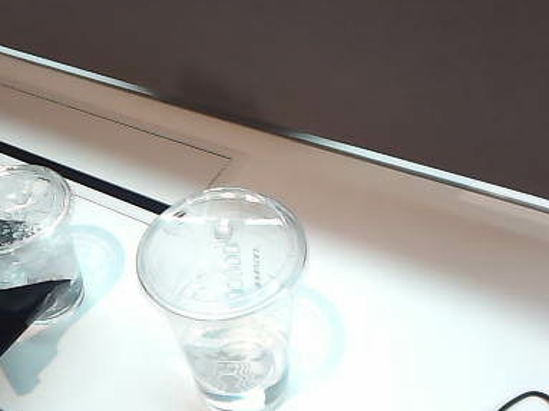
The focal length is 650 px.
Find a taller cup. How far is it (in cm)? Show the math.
Position in the image: (220, 261)
Endpoints: (177, 331), (304, 263)
Span in the image = sqrt((304 - 177)^2 + (331 - 263)^2) = 144 px
Real span: about 7.9 cm
Distance from the camera = focal length * real span / span in the image = 650 * 7.9 / 144 = 35.7 cm
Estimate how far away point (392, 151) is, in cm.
56.9
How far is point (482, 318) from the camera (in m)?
0.479
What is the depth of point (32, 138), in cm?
70.9
